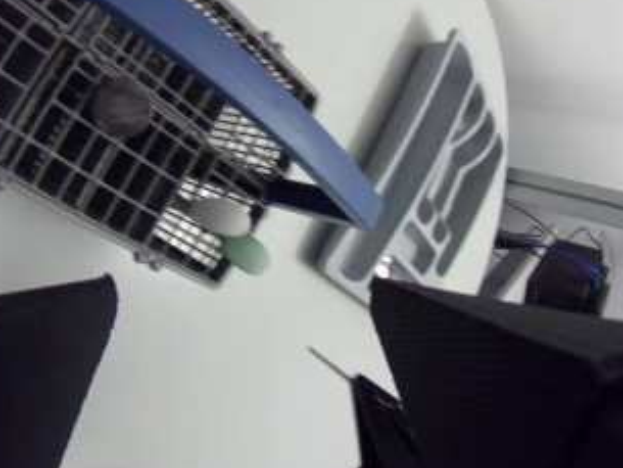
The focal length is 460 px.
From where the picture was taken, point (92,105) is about 19.9 centimetres away.
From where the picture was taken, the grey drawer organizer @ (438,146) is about 59.3 centimetres away.
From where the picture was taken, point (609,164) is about 105.3 centimetres away.
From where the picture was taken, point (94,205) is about 22.5 centimetres away.
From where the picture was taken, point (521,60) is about 86.4 centimetres away.
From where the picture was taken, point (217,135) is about 26.0 centimetres away.
